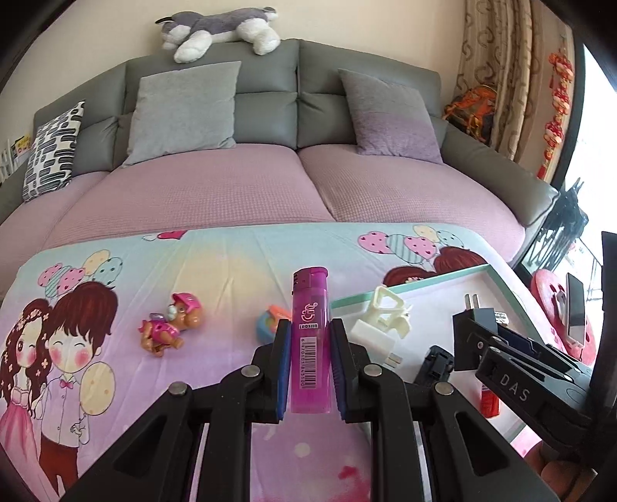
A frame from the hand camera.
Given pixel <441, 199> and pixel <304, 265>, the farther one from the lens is pixel <441, 199>.
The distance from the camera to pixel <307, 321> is 12 cm.
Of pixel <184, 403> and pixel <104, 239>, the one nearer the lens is pixel <184, 403>.
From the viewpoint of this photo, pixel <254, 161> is 61 cm away.
